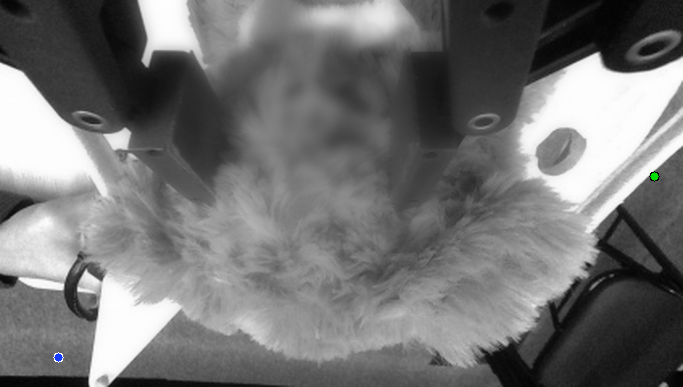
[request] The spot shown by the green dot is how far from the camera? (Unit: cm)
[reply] Seen from the camera, the spot shown by the green dot lies at a depth of 114.1 cm.
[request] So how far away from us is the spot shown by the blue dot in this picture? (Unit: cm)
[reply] The spot shown by the blue dot has a depth from the camera of 118.9 cm.
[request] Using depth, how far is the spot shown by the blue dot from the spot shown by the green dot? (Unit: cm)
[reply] The 3D distance between the spot shown by the blue dot and the spot shown by the green dot comes to 209.2 cm.
